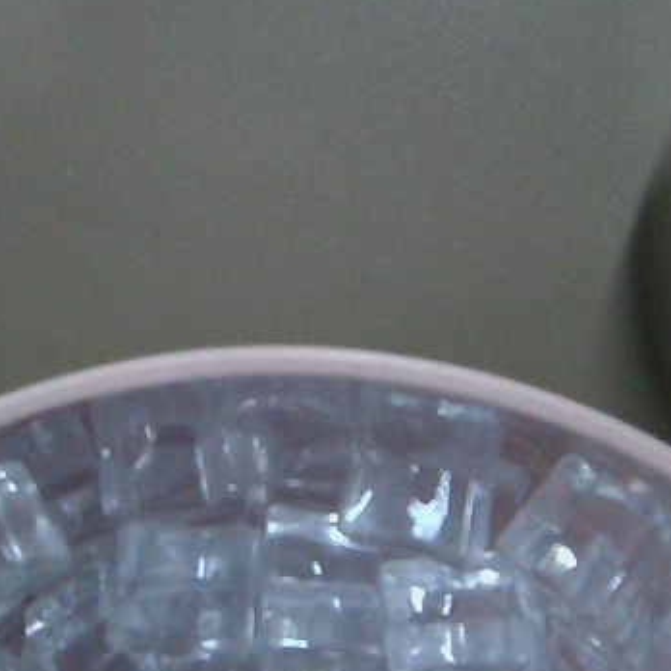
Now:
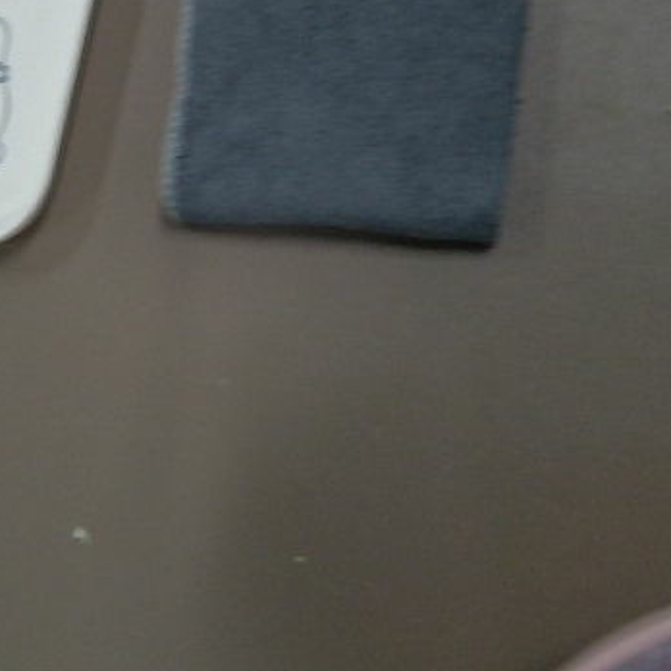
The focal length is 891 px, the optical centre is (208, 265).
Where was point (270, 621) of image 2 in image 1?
out of view
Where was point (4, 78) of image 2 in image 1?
out of view
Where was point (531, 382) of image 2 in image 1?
[61, 48]
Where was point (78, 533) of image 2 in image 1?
out of view
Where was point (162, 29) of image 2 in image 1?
out of view
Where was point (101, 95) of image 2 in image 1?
out of view
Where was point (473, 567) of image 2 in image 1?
out of view
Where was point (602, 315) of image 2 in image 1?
out of view
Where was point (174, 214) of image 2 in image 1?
out of view
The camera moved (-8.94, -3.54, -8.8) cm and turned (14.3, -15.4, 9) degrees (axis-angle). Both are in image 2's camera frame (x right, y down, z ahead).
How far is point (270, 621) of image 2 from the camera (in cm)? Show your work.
In image 1: out of view, so can't triangulate
Estimated depth: about 31.5 cm
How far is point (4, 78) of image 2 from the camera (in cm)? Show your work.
In image 1: out of view, so can't triangulate
Estimated depth: about 37.2 cm
